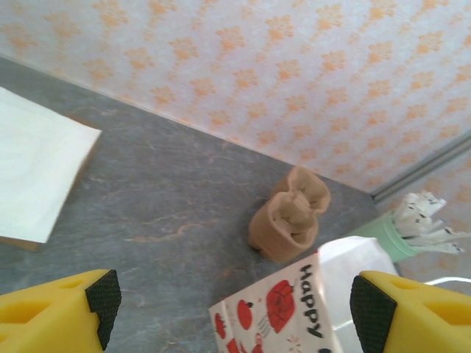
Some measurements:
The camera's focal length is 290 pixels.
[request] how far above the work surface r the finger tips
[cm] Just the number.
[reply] 37.6
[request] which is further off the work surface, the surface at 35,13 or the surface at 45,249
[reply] surface at 35,13
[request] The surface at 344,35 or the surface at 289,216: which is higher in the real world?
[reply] surface at 344,35
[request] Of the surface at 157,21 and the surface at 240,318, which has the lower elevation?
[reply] surface at 240,318
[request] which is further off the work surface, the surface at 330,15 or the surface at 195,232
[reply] surface at 330,15
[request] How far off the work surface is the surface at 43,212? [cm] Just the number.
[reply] 6.2
